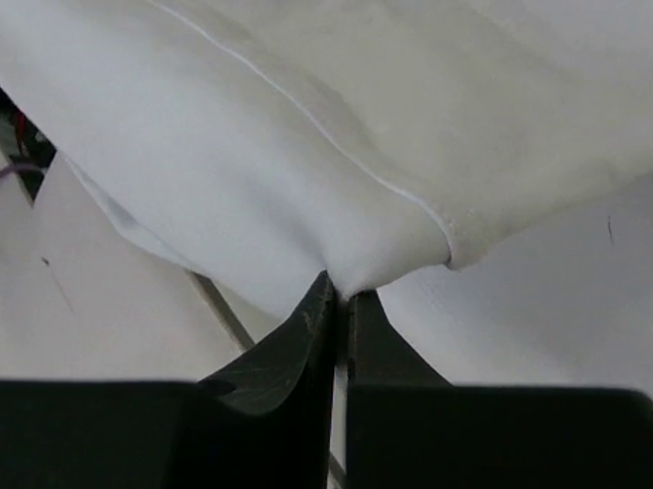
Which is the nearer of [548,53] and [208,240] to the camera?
[208,240]

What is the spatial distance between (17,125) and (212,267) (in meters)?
0.523

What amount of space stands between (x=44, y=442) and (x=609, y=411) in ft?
0.109

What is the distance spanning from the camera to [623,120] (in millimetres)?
254

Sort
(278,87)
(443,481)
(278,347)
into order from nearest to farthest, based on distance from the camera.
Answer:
1. (443,481)
2. (278,347)
3. (278,87)

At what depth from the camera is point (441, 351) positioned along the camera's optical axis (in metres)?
0.353

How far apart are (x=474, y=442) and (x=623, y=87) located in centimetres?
28.6

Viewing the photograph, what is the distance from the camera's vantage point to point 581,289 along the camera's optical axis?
30.2 cm

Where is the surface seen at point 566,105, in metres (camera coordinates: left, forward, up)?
(-0.116, 0.259, 0.067)

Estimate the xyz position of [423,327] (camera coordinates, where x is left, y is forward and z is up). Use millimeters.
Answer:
(-62, 359, -53)

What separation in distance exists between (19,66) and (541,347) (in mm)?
294

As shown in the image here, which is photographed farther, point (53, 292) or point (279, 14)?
point (53, 292)

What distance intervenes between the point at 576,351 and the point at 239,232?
0.732ft

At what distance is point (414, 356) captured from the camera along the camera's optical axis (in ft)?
0.295

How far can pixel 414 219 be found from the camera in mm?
146

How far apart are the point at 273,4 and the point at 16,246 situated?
48.2 cm

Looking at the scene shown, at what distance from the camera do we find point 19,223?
61.4 centimetres

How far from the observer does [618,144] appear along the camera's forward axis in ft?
0.798

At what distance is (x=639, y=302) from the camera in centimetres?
28.6

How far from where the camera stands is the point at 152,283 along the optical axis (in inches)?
19.50

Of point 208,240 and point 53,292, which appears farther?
point 53,292

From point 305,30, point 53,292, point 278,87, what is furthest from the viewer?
point 53,292

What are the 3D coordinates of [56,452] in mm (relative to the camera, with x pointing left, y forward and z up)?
(15, 33, -12)
